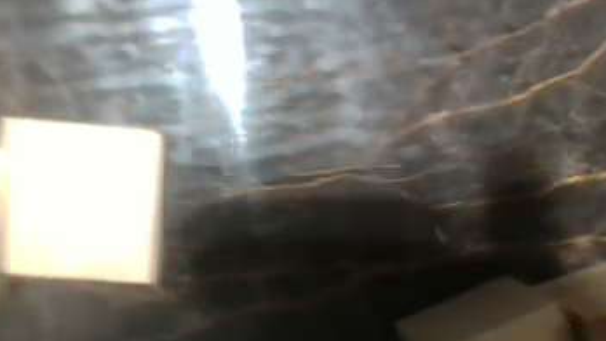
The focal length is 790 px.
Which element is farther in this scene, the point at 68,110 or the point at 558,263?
the point at 558,263

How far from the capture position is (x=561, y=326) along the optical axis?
0.886ft

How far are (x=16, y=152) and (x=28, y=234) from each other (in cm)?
2.6

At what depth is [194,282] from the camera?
0.995 feet

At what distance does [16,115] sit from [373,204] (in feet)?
0.460

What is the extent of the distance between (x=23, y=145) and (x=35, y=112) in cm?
5.0

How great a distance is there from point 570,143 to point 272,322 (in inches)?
5.30

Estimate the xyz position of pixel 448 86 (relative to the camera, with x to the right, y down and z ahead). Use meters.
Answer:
(0.055, -0.032, 0.309)

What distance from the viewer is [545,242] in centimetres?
31.7

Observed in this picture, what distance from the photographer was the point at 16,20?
0.951ft

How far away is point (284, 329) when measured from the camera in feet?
1.013

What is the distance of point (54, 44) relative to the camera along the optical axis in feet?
0.957

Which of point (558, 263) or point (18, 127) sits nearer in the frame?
point (18, 127)

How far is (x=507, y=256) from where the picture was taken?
316mm

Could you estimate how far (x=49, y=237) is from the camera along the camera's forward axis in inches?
9.75

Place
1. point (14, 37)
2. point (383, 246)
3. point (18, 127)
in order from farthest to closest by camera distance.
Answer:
point (383, 246) → point (14, 37) → point (18, 127)

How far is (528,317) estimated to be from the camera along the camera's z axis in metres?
0.269

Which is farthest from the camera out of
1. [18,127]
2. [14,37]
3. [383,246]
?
[383,246]

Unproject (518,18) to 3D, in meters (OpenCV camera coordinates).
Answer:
(0.080, -0.057, 0.310)

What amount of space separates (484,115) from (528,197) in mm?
37

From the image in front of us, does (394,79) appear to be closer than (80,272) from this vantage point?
No

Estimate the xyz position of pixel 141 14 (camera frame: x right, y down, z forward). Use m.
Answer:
(-0.060, -0.058, 0.294)
